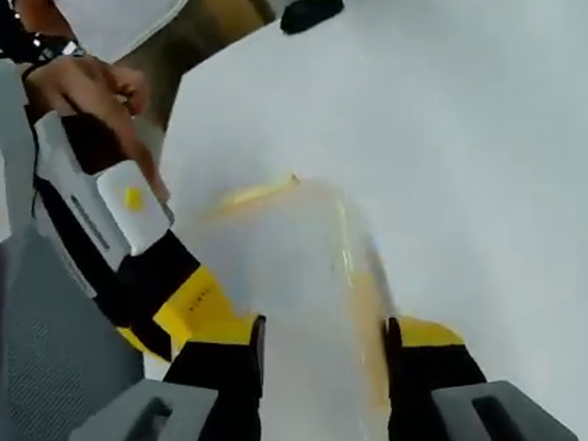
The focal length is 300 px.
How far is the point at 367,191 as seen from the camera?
0.726ft

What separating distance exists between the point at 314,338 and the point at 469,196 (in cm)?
14.7

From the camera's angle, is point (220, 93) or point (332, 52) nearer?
point (332, 52)

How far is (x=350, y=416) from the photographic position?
0.16 m

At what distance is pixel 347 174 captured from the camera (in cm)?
23.6

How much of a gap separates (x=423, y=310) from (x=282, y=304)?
0.332 ft

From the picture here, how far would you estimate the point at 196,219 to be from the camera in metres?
0.30

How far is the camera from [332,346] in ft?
0.61

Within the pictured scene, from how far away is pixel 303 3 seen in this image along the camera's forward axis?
0.36m

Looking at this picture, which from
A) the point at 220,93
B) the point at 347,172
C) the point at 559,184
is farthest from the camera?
the point at 220,93

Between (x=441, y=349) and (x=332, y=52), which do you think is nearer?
(x=441, y=349)

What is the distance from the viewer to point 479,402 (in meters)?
0.05

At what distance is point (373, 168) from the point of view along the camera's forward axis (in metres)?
0.23

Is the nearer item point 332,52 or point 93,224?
point 93,224

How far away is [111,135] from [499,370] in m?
0.24

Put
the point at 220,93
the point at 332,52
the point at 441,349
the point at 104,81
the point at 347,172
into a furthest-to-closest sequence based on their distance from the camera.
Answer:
the point at 220,93 > the point at 332,52 > the point at 347,172 > the point at 104,81 > the point at 441,349

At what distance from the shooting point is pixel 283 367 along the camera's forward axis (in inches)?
7.74

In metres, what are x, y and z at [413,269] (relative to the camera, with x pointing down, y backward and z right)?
(0.034, -0.183, 0.078)

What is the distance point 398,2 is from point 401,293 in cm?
37.9

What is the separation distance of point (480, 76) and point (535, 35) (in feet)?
0.36

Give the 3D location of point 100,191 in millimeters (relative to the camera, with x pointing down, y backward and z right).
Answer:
(-8, -85, -66)

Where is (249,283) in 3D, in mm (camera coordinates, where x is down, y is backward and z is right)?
(52, -237, -36)

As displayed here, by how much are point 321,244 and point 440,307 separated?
9.8 centimetres
